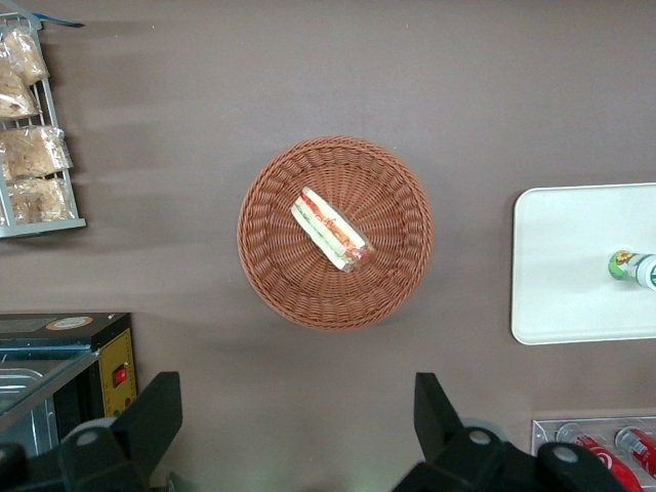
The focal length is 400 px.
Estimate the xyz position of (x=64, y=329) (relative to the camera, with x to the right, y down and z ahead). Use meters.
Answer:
(-0.375, 0.110, 0.555)

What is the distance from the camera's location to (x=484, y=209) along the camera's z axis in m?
0.622

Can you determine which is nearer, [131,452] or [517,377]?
[131,452]

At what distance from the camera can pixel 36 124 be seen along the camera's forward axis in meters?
0.564

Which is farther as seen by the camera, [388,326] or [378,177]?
[388,326]

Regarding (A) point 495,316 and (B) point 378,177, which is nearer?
(B) point 378,177

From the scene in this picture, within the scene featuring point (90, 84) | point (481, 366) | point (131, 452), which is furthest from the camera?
point (481, 366)

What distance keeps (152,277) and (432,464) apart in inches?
24.44

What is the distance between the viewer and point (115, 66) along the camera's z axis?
57.5cm

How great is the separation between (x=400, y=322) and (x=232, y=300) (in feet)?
0.899

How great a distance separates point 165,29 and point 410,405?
0.725m

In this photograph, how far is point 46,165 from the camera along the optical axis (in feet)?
1.809

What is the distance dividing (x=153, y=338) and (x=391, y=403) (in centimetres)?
40.7

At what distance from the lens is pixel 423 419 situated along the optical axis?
0.130 metres

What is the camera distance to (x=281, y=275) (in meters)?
0.612

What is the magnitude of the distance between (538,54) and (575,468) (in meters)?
0.654

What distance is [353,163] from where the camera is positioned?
1.920 ft

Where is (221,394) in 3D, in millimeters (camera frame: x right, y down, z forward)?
(-182, 238, 661)

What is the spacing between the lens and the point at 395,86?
591 millimetres

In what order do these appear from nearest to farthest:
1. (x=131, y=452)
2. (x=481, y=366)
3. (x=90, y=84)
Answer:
(x=131, y=452)
(x=90, y=84)
(x=481, y=366)

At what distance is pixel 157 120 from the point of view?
0.589 metres

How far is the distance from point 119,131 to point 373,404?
0.588 m

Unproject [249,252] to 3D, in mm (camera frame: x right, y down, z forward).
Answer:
(-116, 2, 569)
